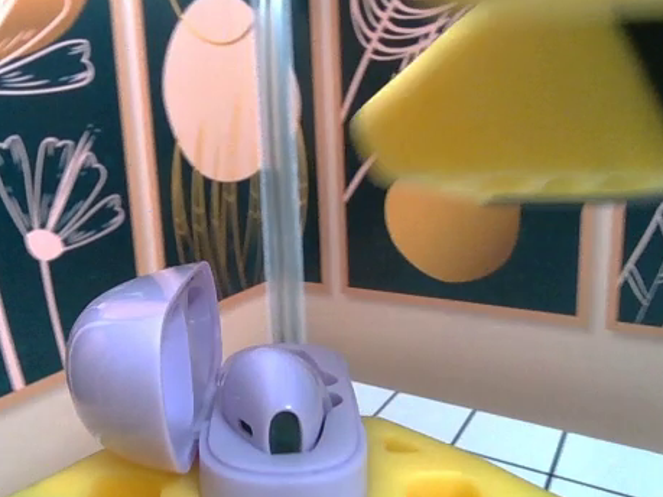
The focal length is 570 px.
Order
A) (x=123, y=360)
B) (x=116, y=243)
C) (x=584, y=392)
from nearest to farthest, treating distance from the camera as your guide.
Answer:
(x=123, y=360) < (x=116, y=243) < (x=584, y=392)

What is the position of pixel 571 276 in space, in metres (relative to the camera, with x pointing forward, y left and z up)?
(0.704, -0.282, -0.033)

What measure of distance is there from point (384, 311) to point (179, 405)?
0.777 m

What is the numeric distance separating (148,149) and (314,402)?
24.96 inches

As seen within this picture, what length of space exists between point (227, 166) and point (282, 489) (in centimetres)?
74.7

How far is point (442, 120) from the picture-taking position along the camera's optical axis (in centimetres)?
11.3

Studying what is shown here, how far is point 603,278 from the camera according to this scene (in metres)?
0.688

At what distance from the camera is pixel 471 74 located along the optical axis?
11.3 cm

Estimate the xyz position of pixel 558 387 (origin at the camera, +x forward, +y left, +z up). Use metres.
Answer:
(0.734, -0.278, -0.172)

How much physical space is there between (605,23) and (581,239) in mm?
626

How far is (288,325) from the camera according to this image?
2.949ft

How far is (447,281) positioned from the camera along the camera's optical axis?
30.73 inches

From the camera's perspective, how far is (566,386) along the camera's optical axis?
727mm

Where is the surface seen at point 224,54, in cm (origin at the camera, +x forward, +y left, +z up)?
(75.4, 14.4, 26.2)

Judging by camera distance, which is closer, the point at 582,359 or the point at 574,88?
the point at 574,88

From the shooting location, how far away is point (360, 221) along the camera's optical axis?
0.826 m

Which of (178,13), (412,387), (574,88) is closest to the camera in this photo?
(574,88)

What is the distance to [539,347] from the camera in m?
0.736

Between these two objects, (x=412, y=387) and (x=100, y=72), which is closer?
(x=100, y=72)

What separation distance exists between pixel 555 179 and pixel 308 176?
75.0cm

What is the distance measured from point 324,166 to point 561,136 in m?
0.734

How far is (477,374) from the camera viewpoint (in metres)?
0.782
